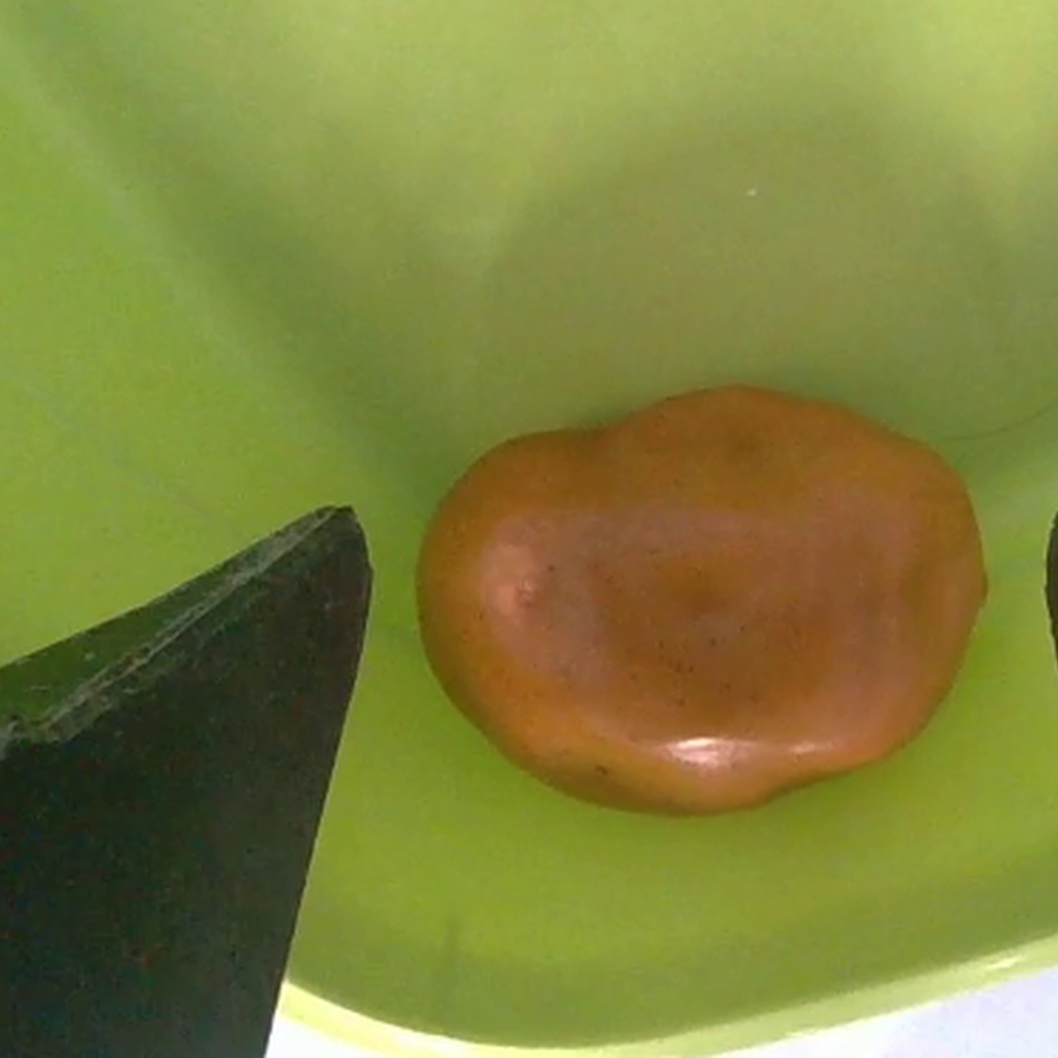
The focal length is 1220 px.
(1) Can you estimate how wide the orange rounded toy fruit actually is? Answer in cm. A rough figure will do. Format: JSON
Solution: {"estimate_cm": 9}
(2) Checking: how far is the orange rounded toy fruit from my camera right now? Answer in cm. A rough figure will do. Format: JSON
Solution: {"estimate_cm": 18}
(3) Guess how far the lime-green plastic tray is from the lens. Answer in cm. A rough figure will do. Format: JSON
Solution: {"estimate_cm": 19}
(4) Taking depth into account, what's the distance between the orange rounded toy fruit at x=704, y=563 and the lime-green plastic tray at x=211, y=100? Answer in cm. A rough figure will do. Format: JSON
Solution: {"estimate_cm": 11}
